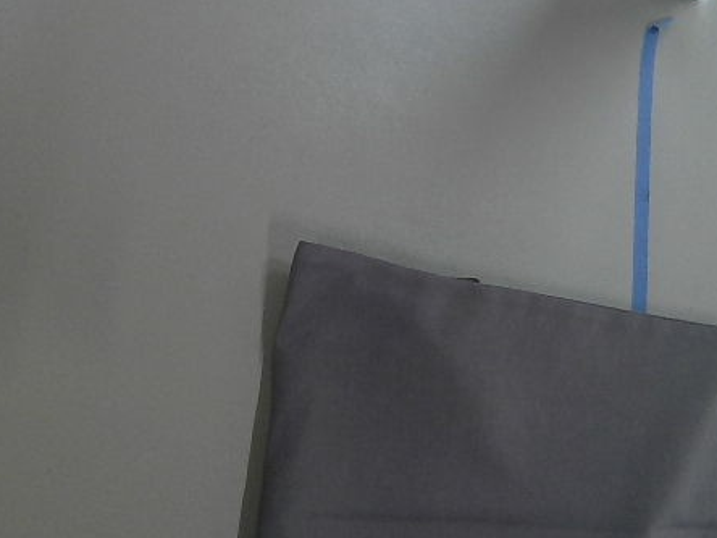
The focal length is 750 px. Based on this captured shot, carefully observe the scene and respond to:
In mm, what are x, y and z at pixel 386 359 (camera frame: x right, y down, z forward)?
(12, 38, 319)

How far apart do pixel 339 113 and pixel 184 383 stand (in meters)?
0.135

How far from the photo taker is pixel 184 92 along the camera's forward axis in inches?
12.04

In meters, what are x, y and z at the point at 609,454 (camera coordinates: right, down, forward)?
(0.121, 0.090, 0.359)

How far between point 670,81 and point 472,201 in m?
0.165

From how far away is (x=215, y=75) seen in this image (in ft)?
1.027

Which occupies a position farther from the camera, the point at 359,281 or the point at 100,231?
the point at 359,281

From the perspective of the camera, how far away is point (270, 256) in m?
0.308

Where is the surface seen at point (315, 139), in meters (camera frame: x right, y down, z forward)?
(-0.019, -0.056, 0.327)

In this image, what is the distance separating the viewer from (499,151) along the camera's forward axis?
14.49 inches

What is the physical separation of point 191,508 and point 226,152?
139mm

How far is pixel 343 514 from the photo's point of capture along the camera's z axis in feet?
0.973

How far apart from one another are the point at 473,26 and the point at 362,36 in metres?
0.065

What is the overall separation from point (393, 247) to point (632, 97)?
0.180 meters

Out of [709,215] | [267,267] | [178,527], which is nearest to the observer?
[178,527]

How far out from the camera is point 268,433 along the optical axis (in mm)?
293

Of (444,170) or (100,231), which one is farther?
(444,170)

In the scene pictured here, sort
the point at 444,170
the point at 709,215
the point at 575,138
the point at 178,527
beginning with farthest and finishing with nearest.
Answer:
1. the point at 709,215
2. the point at 575,138
3. the point at 444,170
4. the point at 178,527

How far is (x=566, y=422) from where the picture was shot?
35.2cm

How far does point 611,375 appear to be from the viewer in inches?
14.52

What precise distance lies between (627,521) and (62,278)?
27.5cm

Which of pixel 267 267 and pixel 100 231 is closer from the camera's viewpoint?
pixel 100 231

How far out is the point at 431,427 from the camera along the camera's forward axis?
32.1 centimetres
